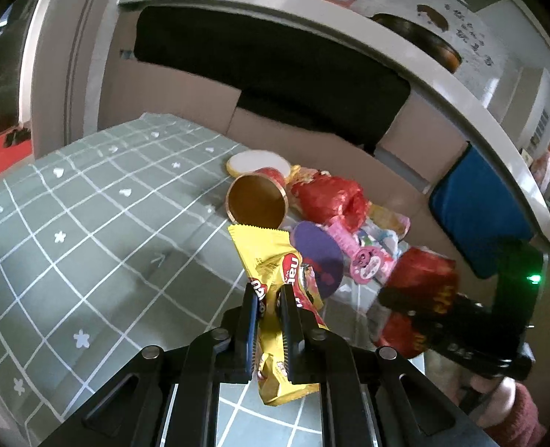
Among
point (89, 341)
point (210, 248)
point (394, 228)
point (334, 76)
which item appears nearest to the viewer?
point (89, 341)

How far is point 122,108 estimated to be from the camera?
48.1cm

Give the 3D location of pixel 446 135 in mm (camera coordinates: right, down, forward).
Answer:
(329, -169, 319)

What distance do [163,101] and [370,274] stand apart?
561mm

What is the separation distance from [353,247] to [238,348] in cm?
22.0

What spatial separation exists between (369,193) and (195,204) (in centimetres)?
34.0

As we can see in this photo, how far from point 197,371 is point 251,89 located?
449mm

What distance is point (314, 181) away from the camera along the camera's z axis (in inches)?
12.60

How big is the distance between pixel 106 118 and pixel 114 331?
2.315ft

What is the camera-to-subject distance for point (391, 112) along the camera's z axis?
0.331 metres

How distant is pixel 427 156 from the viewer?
1.164 feet

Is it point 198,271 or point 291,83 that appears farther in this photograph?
point 291,83

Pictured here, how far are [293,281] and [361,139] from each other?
0.348 m

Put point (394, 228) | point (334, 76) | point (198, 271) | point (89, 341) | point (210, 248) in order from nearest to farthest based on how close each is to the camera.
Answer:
point (89, 341), point (198, 271), point (210, 248), point (334, 76), point (394, 228)

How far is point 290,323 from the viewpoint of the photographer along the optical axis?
8.5cm

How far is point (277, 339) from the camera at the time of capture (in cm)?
10.3

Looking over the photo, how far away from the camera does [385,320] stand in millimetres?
162

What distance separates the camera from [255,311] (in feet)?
0.308

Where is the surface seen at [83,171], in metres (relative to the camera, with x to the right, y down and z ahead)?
(-0.234, -0.066, 0.200)

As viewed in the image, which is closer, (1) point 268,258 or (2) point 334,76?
(1) point 268,258

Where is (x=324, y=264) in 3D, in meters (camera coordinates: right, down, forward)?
(0.049, 0.040, 0.218)

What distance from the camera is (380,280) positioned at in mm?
294

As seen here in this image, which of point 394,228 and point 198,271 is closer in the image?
point 198,271
